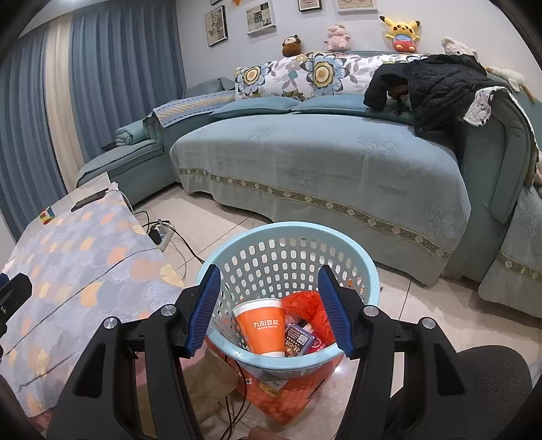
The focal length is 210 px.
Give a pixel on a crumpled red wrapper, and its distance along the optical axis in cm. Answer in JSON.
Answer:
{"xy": [304, 303], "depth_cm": 35.2}

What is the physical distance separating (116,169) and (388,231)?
4.969 feet

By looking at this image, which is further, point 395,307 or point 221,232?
point 221,232

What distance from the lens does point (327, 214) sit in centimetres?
70.2

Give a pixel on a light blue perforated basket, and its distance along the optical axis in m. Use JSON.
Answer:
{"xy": [287, 230], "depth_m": 0.387}

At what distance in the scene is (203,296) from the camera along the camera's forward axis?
89mm

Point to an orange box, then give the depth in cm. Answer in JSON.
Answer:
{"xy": [287, 395], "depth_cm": 29.9}

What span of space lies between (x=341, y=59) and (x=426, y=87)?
641mm

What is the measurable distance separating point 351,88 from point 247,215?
0.851 m

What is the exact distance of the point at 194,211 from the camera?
1144mm

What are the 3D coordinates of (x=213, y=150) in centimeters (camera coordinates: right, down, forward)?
(-27.0, -32.7, 91.2)

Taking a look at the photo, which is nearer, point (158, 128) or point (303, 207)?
point (303, 207)

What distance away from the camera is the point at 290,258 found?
0.413 m

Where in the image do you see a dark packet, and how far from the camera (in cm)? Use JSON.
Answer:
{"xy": [299, 338], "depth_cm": 32.3}

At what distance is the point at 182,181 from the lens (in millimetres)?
1295

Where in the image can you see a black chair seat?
(491, 382)

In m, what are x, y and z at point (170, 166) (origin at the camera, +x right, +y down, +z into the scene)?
(-0.751, -0.404, 1.397)

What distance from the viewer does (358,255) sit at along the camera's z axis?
0.987ft

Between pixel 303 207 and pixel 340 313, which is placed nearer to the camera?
pixel 340 313

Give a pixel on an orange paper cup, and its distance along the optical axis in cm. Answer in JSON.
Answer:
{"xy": [263, 330], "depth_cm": 31.8}

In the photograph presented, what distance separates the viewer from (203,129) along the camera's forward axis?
3.495ft

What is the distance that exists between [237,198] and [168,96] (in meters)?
2.081

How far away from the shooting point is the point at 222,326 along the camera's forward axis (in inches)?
11.69
